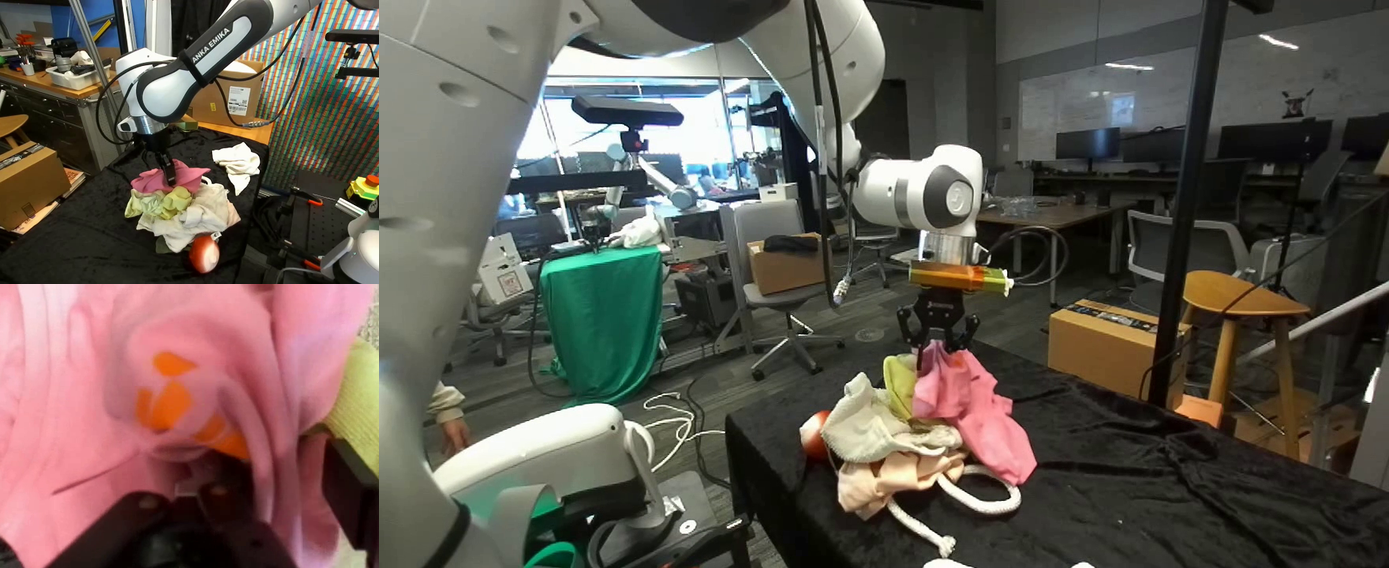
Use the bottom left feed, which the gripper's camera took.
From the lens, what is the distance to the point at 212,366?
14.0 centimetres

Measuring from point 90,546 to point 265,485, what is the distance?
0.056 metres

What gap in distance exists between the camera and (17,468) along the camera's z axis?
0.193 metres

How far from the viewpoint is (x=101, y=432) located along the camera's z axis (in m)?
0.181

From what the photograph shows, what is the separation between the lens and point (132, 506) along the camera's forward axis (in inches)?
4.66

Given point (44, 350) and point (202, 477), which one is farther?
point (44, 350)

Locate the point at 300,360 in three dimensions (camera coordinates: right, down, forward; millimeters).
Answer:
(34, -20, 143)

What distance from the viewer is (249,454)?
14.4 centimetres

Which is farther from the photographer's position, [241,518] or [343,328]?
[343,328]

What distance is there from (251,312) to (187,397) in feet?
0.104

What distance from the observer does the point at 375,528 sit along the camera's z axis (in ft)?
0.416

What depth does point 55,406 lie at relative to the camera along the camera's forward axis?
0.187 metres

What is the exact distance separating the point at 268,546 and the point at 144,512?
0.033 meters

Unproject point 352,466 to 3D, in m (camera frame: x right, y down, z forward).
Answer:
(0.050, 0.012, 0.145)

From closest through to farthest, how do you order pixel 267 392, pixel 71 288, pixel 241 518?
pixel 241 518, pixel 267 392, pixel 71 288

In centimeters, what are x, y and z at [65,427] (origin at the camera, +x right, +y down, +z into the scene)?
(-4.8, 0.0, 18.5)

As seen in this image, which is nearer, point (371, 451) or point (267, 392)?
point (267, 392)

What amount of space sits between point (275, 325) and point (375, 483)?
5.4 cm

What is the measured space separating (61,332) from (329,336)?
103mm

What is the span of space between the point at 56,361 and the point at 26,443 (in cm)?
3.5

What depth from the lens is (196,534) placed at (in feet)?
0.390

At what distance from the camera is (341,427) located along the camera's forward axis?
0.558 feet

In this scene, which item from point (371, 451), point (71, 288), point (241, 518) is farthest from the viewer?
point (71, 288)
